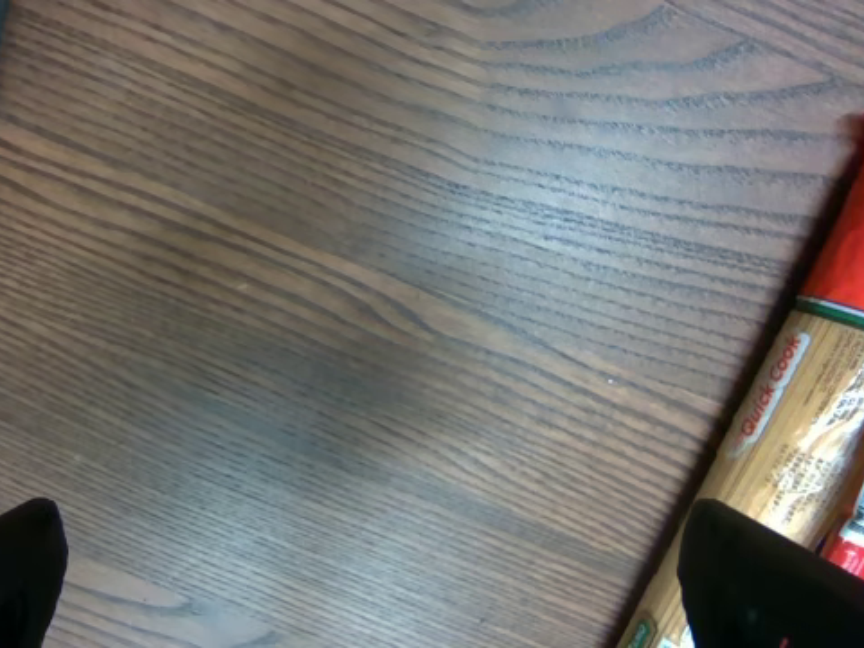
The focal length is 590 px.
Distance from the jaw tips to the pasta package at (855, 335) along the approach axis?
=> around 10.2 cm
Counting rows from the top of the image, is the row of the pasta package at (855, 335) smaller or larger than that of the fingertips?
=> smaller
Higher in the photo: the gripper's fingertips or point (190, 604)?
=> the gripper's fingertips
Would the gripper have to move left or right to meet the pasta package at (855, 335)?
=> right
